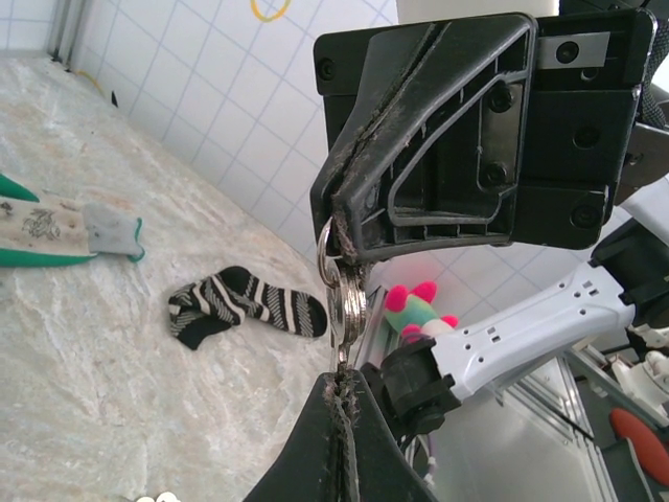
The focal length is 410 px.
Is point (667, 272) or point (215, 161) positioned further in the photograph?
point (215, 161)

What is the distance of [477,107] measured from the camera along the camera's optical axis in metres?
0.113

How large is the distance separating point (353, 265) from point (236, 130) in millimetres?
718

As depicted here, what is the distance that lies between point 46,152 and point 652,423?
1551mm

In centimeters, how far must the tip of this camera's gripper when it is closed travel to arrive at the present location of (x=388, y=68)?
8.3

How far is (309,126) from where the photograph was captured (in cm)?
70.4

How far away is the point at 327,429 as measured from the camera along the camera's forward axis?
0.068 meters

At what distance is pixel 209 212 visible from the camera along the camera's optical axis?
65.2cm

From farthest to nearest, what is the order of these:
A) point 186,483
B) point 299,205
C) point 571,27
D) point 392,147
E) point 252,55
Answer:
1. point 299,205
2. point 252,55
3. point 186,483
4. point 571,27
5. point 392,147

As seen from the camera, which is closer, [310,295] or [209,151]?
[310,295]

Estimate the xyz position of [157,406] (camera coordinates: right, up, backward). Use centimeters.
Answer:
(-17.1, -14.9, -39.5)

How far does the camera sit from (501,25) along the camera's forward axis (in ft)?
0.346

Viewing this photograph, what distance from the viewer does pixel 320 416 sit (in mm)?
71

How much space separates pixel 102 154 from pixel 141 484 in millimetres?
465

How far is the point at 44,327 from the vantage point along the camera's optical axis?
38.4 centimetres

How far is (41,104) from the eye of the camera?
600mm

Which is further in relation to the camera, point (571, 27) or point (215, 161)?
point (215, 161)

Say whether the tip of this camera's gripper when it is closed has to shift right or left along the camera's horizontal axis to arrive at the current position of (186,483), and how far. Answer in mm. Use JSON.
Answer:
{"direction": "left", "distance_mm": 133}

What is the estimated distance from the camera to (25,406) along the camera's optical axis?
13.15 inches

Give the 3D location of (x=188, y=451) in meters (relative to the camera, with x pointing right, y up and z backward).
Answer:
(-0.136, -0.187, -0.383)

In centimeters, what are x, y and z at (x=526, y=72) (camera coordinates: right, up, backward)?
(5.2, 4.9, -11.0)

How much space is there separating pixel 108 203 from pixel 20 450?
320mm

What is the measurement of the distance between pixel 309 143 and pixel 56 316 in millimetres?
467

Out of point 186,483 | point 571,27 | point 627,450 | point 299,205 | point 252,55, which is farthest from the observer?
point 627,450

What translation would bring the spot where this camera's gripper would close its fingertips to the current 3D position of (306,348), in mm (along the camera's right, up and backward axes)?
(-38, -99, -472)

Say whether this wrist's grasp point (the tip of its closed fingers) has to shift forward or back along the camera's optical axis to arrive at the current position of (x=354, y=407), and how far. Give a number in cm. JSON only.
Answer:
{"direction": "back", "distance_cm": 2.1}

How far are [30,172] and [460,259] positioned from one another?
65.7 cm
